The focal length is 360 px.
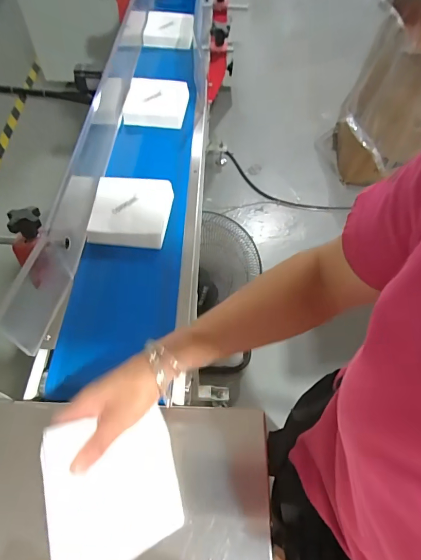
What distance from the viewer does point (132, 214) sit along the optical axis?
22.68 inches

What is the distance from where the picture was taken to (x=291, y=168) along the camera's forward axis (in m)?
1.922

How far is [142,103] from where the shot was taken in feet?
2.451

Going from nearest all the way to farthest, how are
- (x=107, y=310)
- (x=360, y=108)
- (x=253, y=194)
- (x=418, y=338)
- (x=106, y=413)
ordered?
(x=418, y=338) < (x=106, y=413) < (x=107, y=310) < (x=360, y=108) < (x=253, y=194)

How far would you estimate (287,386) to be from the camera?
1.289 m

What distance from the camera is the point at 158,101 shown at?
748mm

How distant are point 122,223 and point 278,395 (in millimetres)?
962

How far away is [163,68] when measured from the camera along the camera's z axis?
2.945 ft

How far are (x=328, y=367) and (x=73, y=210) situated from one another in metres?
1.066

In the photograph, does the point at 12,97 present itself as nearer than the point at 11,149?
No

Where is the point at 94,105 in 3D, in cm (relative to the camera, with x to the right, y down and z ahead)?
(-22.4, -34.0, 70.0)

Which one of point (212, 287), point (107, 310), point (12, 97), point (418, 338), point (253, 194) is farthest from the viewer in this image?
point (12, 97)

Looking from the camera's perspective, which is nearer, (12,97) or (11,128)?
(11,128)

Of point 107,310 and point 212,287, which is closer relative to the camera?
point 107,310

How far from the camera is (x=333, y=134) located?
6.646 feet

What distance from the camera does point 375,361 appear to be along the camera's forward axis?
0.698ft

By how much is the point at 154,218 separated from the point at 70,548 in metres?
0.419

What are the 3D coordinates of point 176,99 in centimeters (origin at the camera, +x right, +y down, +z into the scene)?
(-7.1, -37.3, 74.7)

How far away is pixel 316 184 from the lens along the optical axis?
76.04 inches

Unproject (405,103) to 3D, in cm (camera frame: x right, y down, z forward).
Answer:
(74.7, -67.8, 138.5)

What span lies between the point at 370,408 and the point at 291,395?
114.5cm

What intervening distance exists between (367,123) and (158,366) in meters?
1.543

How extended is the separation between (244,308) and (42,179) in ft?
6.573
